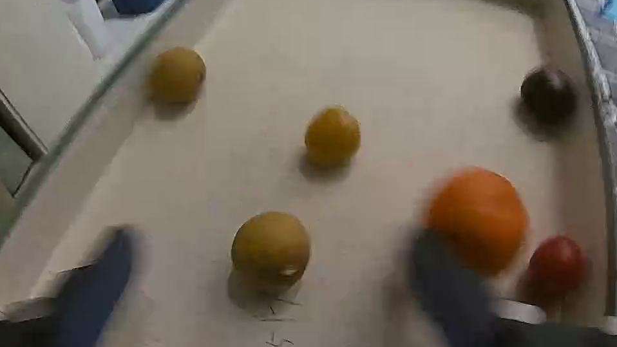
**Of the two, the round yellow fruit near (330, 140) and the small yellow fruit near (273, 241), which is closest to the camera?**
the small yellow fruit

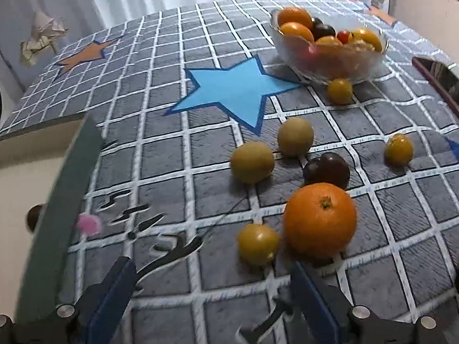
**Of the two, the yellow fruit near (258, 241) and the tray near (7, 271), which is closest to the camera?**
the yellow fruit

